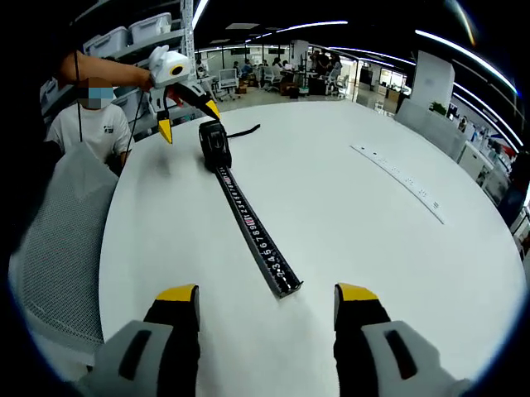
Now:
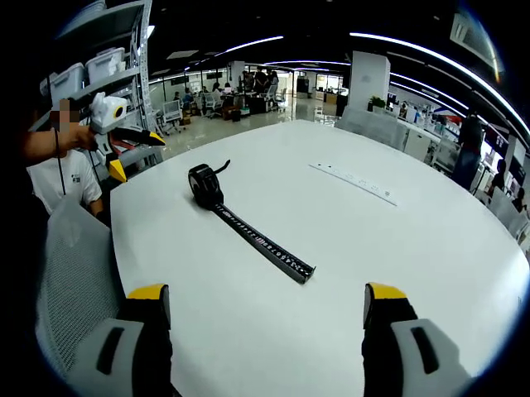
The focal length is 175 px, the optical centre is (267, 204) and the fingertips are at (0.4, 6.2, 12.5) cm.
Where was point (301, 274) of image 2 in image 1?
[280, 284]
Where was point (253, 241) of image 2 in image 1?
[241, 218]
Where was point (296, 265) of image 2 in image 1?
[280, 269]
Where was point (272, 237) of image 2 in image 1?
[267, 224]
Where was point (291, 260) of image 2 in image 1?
[275, 260]
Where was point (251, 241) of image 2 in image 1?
[238, 218]
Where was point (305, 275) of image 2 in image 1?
[286, 288]
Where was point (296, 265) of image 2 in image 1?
[279, 268]
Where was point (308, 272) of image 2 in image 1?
[291, 284]
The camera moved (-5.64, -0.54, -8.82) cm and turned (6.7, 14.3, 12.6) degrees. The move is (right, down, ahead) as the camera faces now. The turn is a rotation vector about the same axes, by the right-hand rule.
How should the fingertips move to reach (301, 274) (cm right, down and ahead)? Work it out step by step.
In image 1: (280, 284)
Lens distortion: small
Without the rotation = (280, 284) rotated by (-6.7, -14.3, -12.6) degrees = (257, 310)
Disparity in x = 257 - 301 = -44 px
Pixels from centre = 257 - 267 = -10 px
Depth = (focal length * move right - pixels from centre * move ahead) / disparity = (175 * (-5.64) - (-10) * (-8.82)) / (-44) = (-987 - 88.2) / (-44) = -1075.2 / (-44) = 24.4 cm
Right of the camera ≈ 5.1 cm
Down from the camera ≈ 10.5 cm
Offset = (right, down, depth) - fingertips = (5.1, 10.5, 24.4) - (0.4, 6.2, 12.5) = (4.7, 4.3, 11.9) cm
Would closing now pinch that exact spot? no
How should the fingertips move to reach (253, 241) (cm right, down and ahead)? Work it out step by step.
In image 1: (241, 218)
Lens distortion: small
Without the rotation = (241, 218) rotated by (-6.7, -14.3, -12.6) degrees = (200, 252)
Disparity in x = 200 - 253 = -53 px
Pixels from centre = 200 - 267 = -67 px
Depth = (focal length * move right - pixels from centre * move ahead) / disparity = (175 * (-5.64) - (-67) * (-8.82)) / (-53) = (-987 - 590.94) / (-53) = -1577.94 / (-53) = 29.8 cm
Right of the camera = (x - centre x) * depth / focal length = (253 - 267) * 29.8 / 175 = -2.4 cm
Down from the camera = (y - centre y) * depth / focal length = (241 - 204) * 29.8 / 175 = 6.3 cm
Offset = (right, down, depth) - fingertips = (-2.4, 6.3, 29.8) - (0.4, 6.2, 12.5) = (-2.8, 0.1, 17.3) cm
Would closing now pinch that exact spot? no
